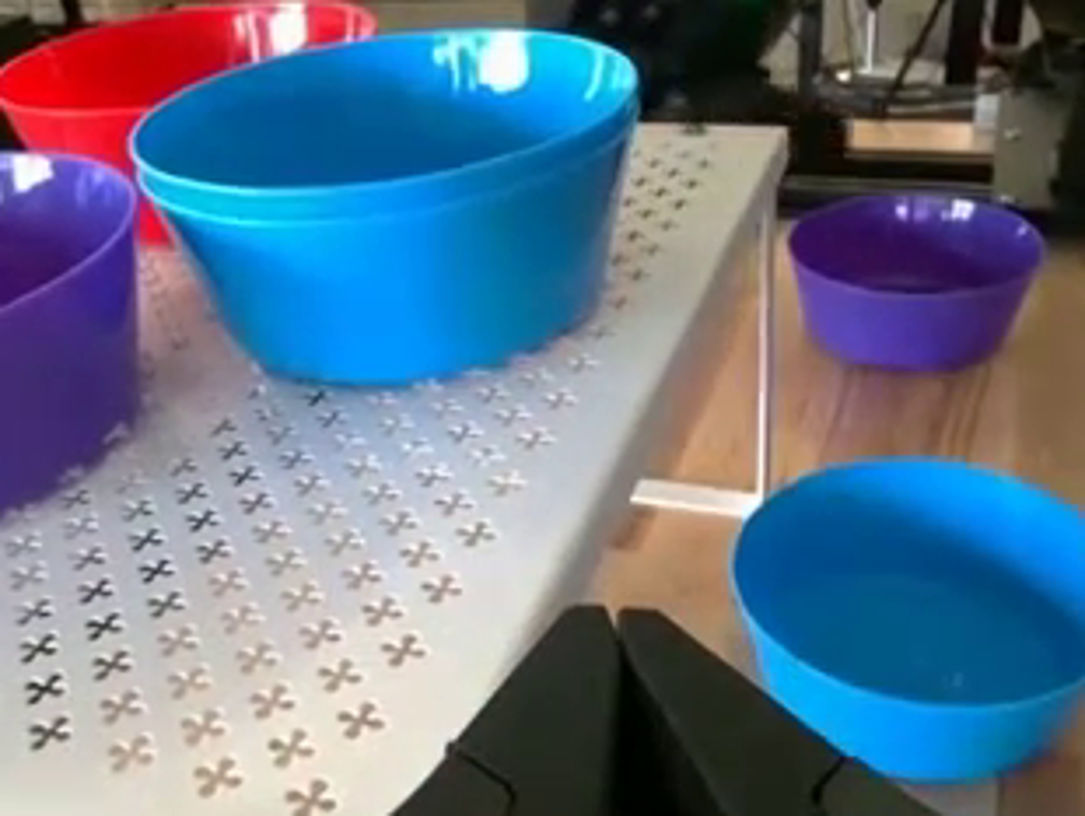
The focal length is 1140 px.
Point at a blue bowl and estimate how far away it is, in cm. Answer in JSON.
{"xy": [932, 586], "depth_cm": 40.7}
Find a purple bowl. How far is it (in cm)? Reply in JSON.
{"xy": [918, 264], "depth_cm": 59.3}
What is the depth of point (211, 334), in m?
0.301
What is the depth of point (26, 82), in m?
0.350
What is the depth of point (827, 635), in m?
0.395
